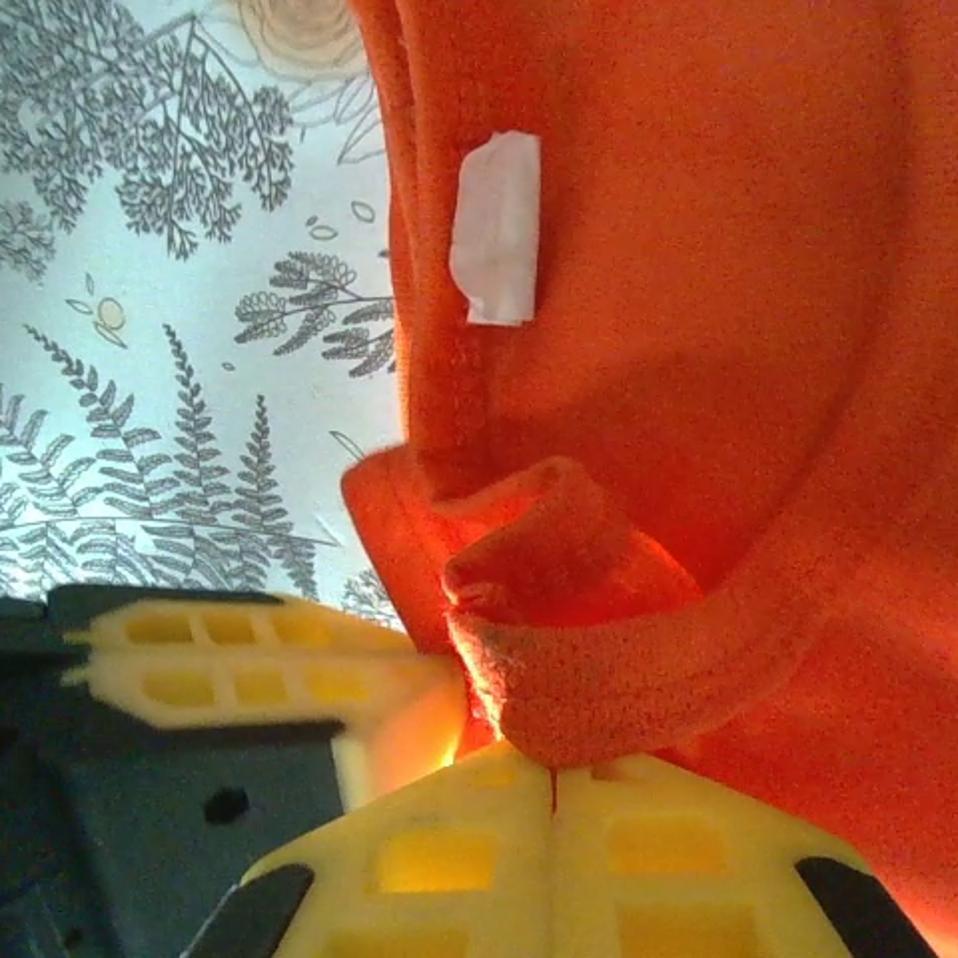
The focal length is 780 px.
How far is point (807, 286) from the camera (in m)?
0.122
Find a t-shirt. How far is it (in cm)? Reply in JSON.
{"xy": [797, 513], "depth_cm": 12.2}
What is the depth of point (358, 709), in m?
0.122
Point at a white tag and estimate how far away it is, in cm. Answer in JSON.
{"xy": [499, 180], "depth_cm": 13.1}
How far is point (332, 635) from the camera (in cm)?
14.3
